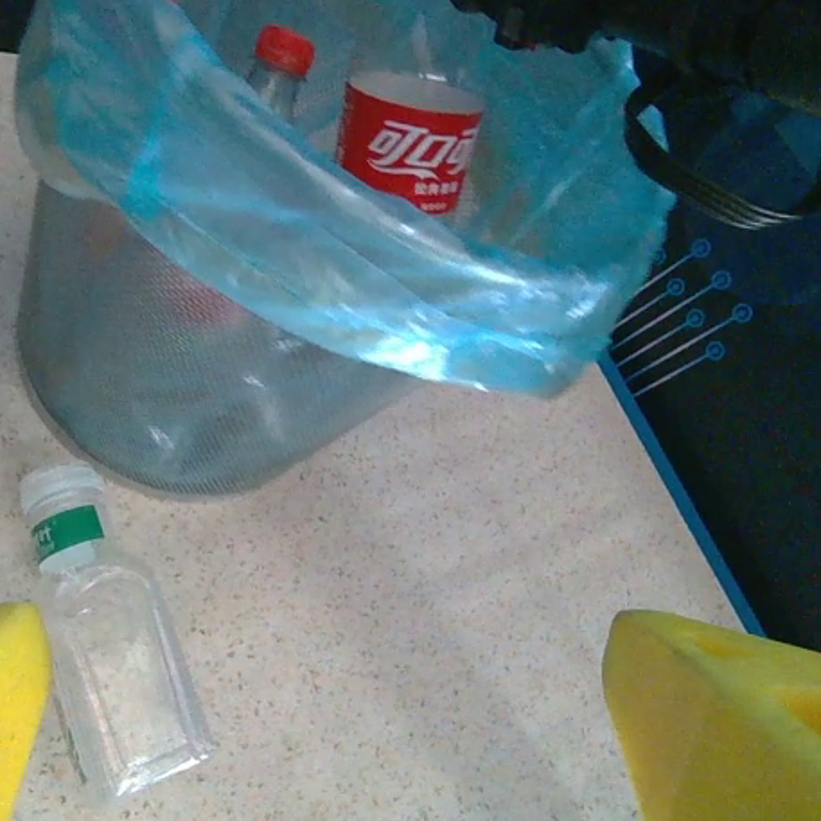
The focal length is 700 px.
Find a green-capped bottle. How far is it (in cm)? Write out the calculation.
Location: (117, 660)
Edge pixels: (49, 467), (154, 781)
Apparent size = sqrt((154 - 49)**2 + (781 - 467)**2) = 331 px
True size ~ 15.9 cm
Depth = focal length * true size / apparent size = 700 * 15.9 / 331 = 33.6 cm
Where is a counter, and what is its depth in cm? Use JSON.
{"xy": [459, 552], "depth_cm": 51.7}
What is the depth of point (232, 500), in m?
0.45
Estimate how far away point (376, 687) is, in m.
0.43
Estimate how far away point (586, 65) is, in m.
0.31
